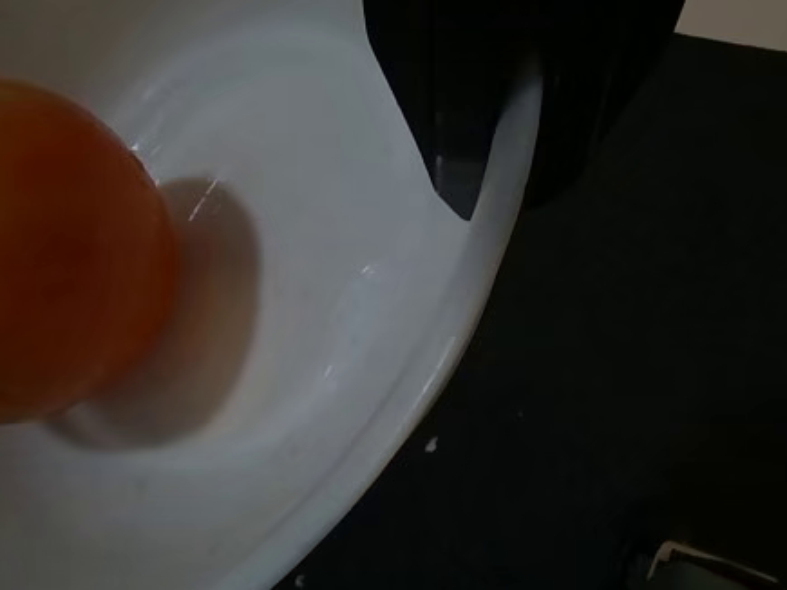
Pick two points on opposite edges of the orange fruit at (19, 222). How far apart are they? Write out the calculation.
Real span: about 6.2 cm
Edge pixels: (19, 82), (19, 420)
Apparent span = 420 - 82 = 338 px
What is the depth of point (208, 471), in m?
0.13
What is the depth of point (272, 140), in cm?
15.5
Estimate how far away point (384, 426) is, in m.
0.08
